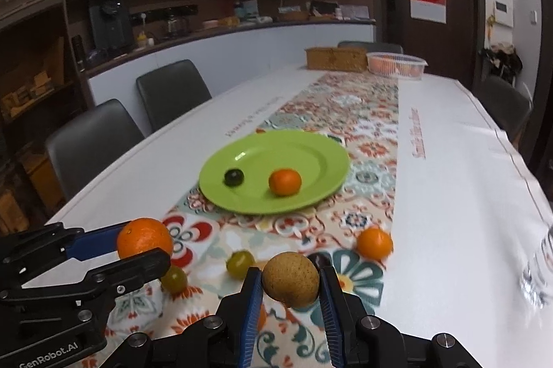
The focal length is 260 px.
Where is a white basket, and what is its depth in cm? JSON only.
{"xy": [387, 64], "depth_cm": 84.9}
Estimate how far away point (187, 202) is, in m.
0.345
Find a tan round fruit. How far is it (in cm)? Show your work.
Pixel: (290, 277)
Endpoints: (262, 280), (319, 280)
Size in the image = 319 - 262 = 57 px
True size: about 2.5 cm
Depth = focal length * true size / size in the image = 260 * 2.5 / 57 = 11.4 cm
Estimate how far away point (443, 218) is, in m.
0.276
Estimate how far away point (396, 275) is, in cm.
22.6
